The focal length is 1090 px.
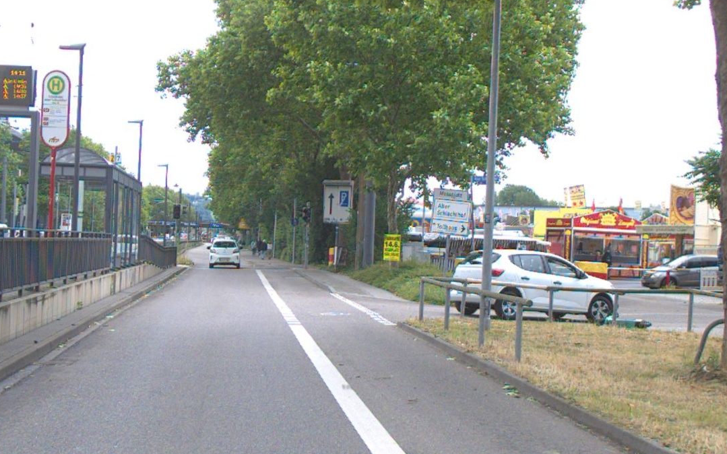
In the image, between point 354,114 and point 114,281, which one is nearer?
point 114,281

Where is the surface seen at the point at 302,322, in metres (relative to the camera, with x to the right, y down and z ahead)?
(-1.16, 1.73, 20.65)

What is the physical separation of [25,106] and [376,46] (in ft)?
65.3

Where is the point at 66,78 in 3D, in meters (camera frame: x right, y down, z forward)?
(-5.55, -2.65, 19.95)

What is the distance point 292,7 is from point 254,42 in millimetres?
8925

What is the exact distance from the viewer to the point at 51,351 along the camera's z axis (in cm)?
1454

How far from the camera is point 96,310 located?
2123 centimetres

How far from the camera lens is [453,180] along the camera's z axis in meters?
37.3

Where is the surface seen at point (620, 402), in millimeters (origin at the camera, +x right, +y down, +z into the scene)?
(2285, 1497, 9976)

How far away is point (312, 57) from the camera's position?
38.2 m

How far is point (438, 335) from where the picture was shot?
1720cm

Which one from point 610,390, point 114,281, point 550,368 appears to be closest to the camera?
point 610,390

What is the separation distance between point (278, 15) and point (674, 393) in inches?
1184

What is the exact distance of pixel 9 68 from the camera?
16983mm

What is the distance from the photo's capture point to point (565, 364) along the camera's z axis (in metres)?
13.4

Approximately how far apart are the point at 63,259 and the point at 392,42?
58.8 ft

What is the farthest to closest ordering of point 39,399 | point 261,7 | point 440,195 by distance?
1. point 261,7
2. point 440,195
3. point 39,399

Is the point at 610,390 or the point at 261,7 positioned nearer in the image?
the point at 610,390

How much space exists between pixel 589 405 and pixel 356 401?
7.21ft

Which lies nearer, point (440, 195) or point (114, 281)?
point (114, 281)

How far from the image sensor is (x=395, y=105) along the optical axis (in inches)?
1585

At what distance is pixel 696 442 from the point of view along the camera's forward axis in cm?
811

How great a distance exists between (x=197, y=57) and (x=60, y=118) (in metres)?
33.4
